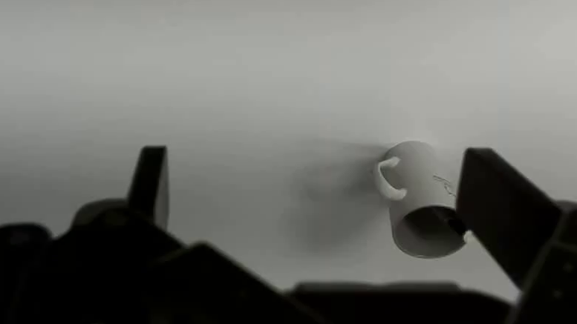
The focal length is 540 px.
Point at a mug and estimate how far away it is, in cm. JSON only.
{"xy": [412, 177], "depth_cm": 64.0}
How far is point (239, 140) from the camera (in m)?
0.735
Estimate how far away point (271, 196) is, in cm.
78.4
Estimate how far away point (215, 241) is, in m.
0.848
